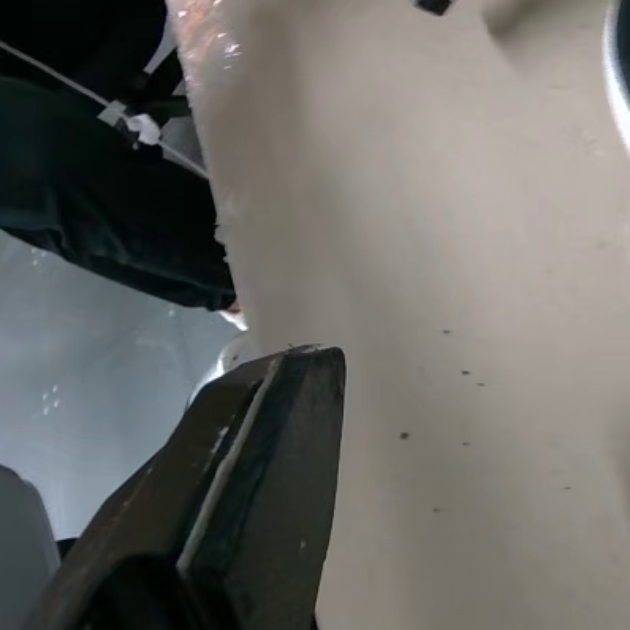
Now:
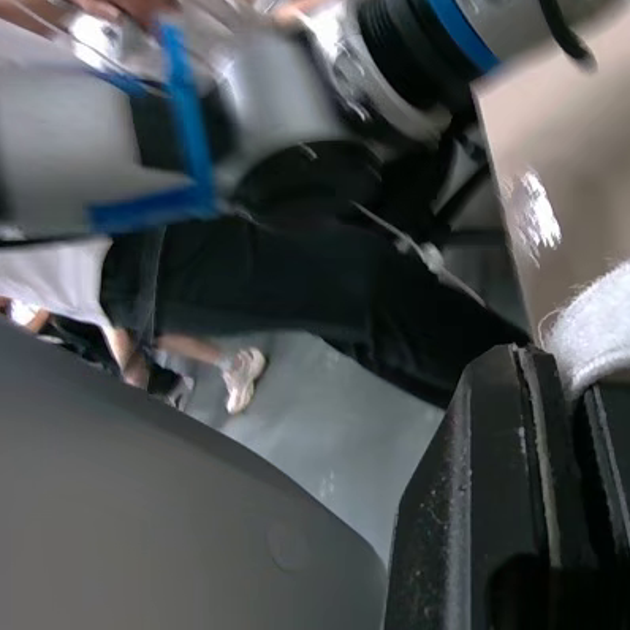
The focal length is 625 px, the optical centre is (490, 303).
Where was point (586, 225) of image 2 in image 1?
[272, 64]
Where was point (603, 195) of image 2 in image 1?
[292, 26]
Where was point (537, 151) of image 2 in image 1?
out of view
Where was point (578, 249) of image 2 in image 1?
[263, 93]
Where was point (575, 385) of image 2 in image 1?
on the gripper
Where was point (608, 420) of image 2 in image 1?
on the gripper
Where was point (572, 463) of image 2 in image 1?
on the gripper
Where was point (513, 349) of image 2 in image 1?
on the gripper
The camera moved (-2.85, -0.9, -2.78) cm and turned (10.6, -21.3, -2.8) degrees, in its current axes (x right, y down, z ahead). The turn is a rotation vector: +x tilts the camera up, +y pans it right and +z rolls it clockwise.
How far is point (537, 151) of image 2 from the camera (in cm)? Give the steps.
Same point in image 1: out of view, so can't triangulate
Depth ≈ 32.3 cm
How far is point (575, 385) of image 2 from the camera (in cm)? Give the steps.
Same point in image 1: it moves with the camera, so can't triangulate
Depth ≈ 7.1 cm
